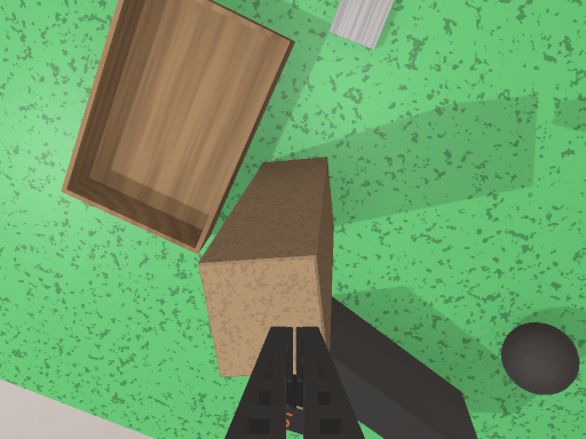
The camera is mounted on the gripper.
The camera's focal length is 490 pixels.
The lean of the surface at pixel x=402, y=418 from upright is 90 deg.
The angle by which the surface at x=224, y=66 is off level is 0 deg.
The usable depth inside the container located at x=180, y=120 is 1.0 inches.
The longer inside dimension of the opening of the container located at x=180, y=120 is 4.6 inches.
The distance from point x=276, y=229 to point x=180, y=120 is 5.0 inches.
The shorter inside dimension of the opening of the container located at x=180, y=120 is 3.0 inches.
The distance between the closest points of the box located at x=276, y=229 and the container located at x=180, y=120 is 0.4 inches.
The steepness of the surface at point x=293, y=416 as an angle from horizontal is 1 deg.
